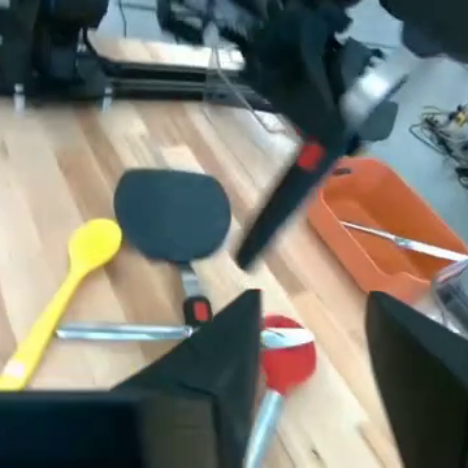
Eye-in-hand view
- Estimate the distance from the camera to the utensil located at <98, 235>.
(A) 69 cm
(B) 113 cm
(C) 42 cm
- (C)
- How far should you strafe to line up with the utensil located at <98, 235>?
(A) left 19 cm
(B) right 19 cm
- (A)
